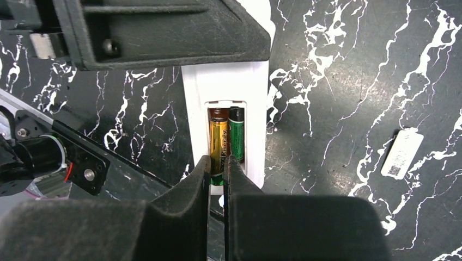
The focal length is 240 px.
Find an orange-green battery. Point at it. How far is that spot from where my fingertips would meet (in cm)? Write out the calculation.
Where the fingertips would meet: pixel (218, 160), depth: about 14.9 cm
Orange-green battery: pixel (218, 122), depth: about 14.0 cm
Forward = object depth - fingertip depth = 14.0 - 14.9 = -0.9 cm
Right of the fingertips: about 0.0 cm
Down from the fingertips: about -2.4 cm
Total distance = sqrt(forward^2 + right^2 + down^2) = sqrt((-0.9)^2 + 0.0^2 + (-2.4)^2) = 2.6 cm
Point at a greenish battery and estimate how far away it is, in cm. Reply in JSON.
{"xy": [236, 111], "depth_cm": 13.6}
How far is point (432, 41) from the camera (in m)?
0.24
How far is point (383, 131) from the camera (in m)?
0.27
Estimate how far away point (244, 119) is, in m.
0.14
